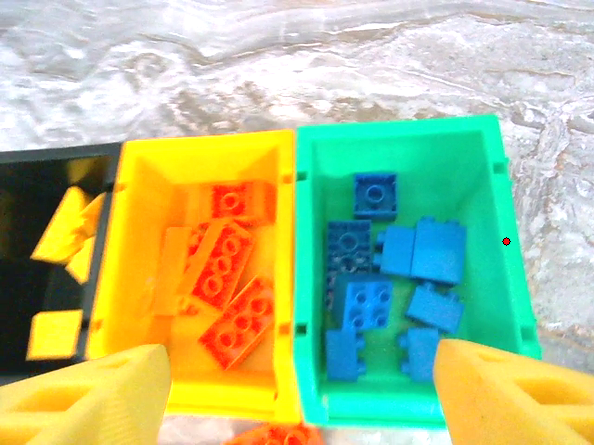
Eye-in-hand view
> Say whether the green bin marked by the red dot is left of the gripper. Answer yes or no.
no
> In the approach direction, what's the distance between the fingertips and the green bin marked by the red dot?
0.097 m
